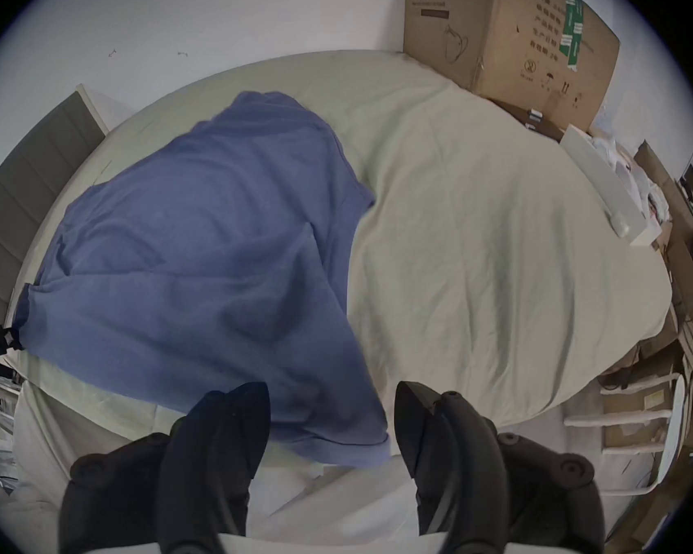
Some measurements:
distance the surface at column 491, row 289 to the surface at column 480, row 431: 13 cm
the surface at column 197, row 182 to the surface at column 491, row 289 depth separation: 5 cm
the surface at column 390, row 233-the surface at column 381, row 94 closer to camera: the surface at column 390, row 233
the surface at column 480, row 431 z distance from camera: 6 cm
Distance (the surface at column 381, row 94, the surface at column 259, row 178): 31 cm
